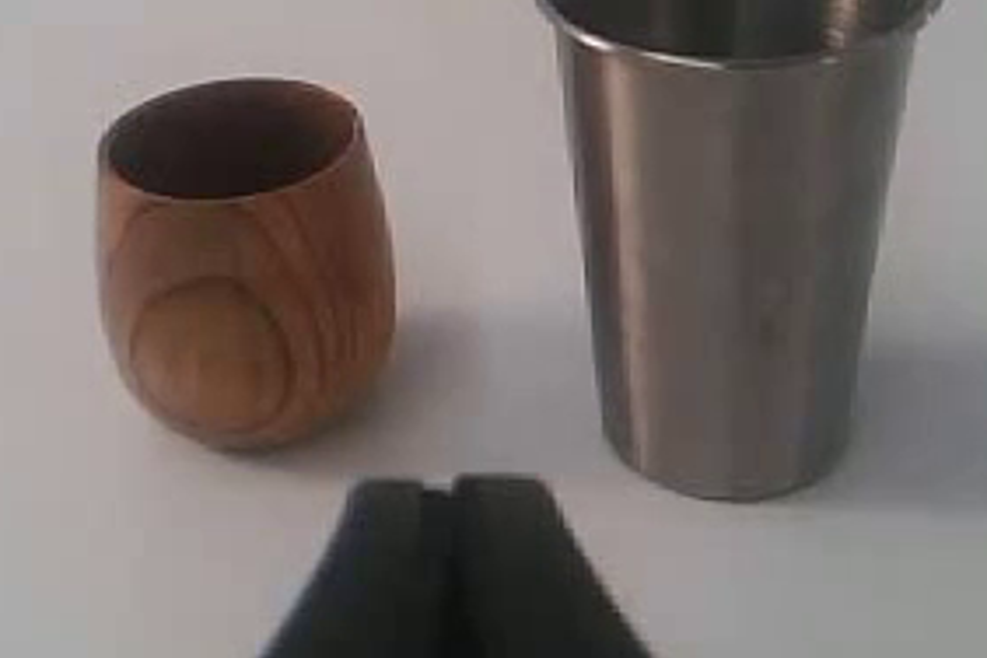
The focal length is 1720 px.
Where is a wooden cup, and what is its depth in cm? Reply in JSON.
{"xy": [239, 208], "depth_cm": 37.8}
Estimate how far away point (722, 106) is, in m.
0.34
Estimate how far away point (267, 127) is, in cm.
43.8
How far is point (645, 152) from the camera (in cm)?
35.6
